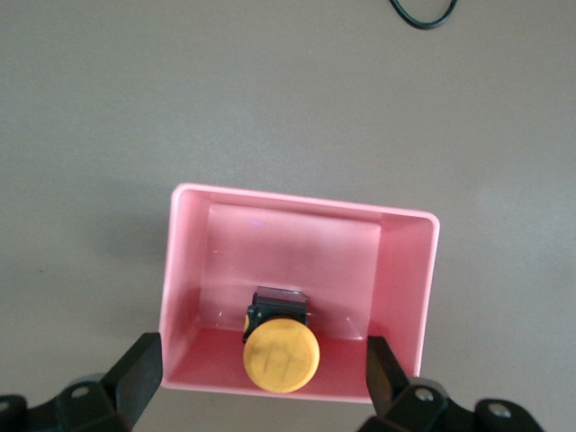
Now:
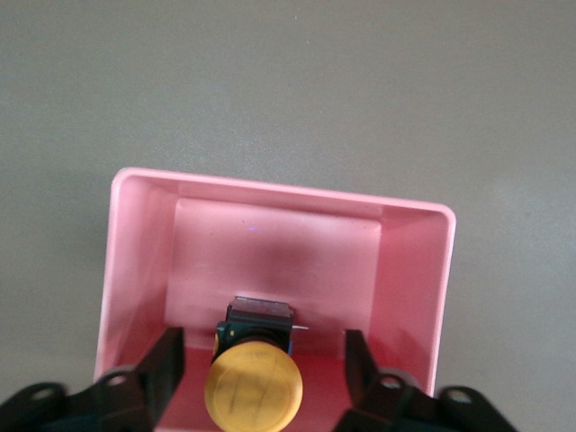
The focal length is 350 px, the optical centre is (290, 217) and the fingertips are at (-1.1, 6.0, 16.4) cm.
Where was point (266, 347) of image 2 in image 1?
[291, 322]
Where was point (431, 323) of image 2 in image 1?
[419, 312]
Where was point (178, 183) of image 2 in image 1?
[217, 193]
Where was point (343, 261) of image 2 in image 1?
[348, 257]
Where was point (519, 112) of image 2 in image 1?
[499, 131]
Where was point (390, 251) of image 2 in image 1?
[387, 250]
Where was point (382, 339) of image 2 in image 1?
[379, 324]
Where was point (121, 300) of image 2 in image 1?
[176, 289]
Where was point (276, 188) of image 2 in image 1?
[295, 199]
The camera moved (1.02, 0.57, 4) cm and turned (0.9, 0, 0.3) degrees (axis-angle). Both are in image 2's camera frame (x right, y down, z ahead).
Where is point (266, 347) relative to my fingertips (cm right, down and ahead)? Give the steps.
Match in image 1: (291, 322)
Lens distortion: small
With the camera's turn undone = (291, 322) rotated by (-0.9, 0, -0.3) degrees = (292, 328)
Parallax in x = 292 - 266 = 26 px
Pixels from centre = 292 - 290 = 2 px
Depth = (focal length * move right - pixels from centre * move ahead) / parallax = (350 * 1.02 - 2 * 4) / 26 = (357 - 8) / 26 = 349 / 26 = 13.4 cm
Right of the camera = (x - centre x) * depth / focal length = (266 - 290) * 13.4 / 350 = -0.9 cm
Down from the camera = (y - centre y) * depth / focal length = (347 - 217) * 13.4 / 350 = 5.0 cm
Offset = (right, down, depth) - fingertips = (-0.9, 5.0, 13.4) - (-1.1, 6.0, 16.4) = (0.2, -1.0, -3.0) cm
Between the fingers? maybe
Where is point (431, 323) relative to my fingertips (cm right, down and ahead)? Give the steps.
Match in image 1: (419, 312)
Lens distortion: small
With the camera's turn undone = (419, 312) rotated by (-0.9, 0, -0.3) degrees = (420, 317)
Parallax in x = 420 - 431 = -11 px
Pixels from centre = 420 - 290 = 130 px
Depth = (focal length * move right - pixels from centre * move ahead) / parallax = (350 * 1.02 - 130 * 4) / (-11) = (357 - 520) / (-11) = -163 / (-11) = 14.8 cm
Right of the camera = (x - centre x) * depth / focal length = (431 - 290) * 14.8 / 350 = 6.0 cm
Down from the camera = (y - centre y) * depth / focal length = (323 - 217) * 14.8 / 350 = 4.5 cm
Offset = (right, down, depth) - fingertips = (6.0, 4.5, 14.8) - (-1.1, 6.0, 16.4) = (7.1, -1.5, -1.6) cm
Between the fingers? no
